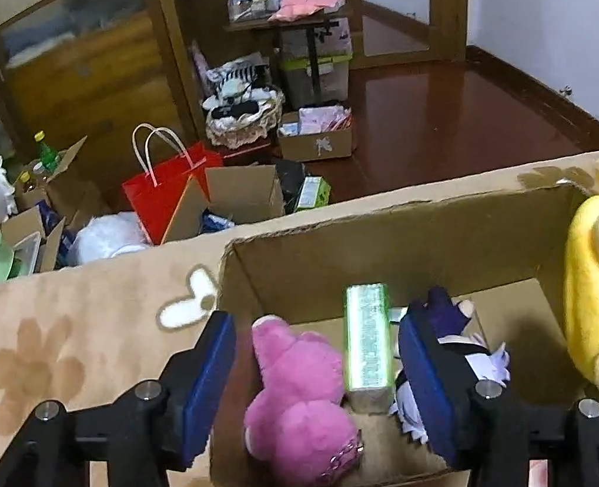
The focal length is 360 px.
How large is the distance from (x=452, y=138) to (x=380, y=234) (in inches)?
48.77

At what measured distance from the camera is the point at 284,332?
226 mm

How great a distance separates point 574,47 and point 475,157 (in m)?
0.747

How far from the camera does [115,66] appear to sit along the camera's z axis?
3.342 ft

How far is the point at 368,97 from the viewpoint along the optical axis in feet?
5.100

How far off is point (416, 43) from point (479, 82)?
0.426m

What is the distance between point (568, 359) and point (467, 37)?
7.088 feet

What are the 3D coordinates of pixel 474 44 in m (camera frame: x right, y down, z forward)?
(1.020, -1.162, 1.714)

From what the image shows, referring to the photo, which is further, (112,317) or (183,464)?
(112,317)

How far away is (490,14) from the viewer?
147.0 centimetres

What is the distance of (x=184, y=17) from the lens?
3.330 ft

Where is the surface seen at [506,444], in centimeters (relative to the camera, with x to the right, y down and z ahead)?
(4.0, 4.0, 5.5)

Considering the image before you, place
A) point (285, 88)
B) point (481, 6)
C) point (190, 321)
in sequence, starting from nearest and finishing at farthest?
point (190, 321) < point (285, 88) < point (481, 6)

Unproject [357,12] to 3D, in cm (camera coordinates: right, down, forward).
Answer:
(27.2, -113.5, 150.8)

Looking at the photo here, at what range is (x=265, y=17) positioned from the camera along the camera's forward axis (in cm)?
90.9

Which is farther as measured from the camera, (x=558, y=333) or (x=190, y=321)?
(x=190, y=321)

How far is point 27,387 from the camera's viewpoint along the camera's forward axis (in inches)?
10.43

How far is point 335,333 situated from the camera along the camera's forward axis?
0.274m

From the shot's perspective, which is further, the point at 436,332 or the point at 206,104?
the point at 206,104

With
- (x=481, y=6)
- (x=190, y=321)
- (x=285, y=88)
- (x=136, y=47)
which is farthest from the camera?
(x=481, y=6)

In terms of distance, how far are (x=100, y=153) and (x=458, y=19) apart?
6.316 feet

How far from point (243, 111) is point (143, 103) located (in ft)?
1.281

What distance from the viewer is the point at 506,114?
1363 millimetres
